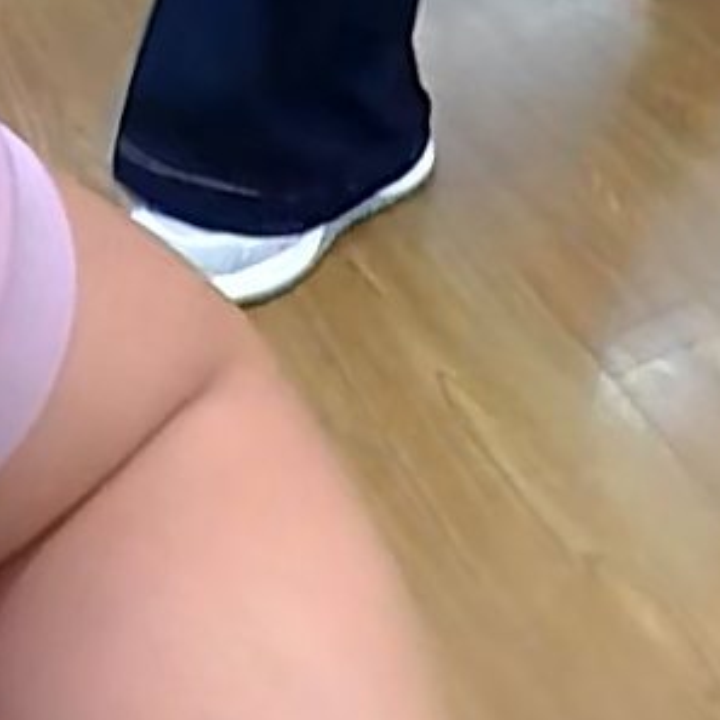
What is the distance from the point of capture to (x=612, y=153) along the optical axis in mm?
1094

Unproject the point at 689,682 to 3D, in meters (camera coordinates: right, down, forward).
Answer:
(0.171, 0.164, 0.752)

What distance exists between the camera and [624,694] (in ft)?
2.53

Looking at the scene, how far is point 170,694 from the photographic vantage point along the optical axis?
28.2 cm

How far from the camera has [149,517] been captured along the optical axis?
0.30 m

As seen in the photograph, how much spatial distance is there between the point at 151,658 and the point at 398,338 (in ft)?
2.10

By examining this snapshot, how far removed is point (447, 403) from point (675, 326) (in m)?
0.17

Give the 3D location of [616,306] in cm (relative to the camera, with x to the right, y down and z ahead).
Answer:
(17.5, -3.7, 95.3)

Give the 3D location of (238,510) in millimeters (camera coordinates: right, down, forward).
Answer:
(-25, 31, 302)

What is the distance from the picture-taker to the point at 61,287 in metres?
0.29

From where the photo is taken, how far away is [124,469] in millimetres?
309

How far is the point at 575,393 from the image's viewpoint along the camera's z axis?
88.7cm

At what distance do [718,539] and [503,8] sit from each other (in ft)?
2.12

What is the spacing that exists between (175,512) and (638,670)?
1.711ft

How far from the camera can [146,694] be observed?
0.931 ft

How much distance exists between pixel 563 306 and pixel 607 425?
0.355ft

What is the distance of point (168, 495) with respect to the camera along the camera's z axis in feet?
1.00
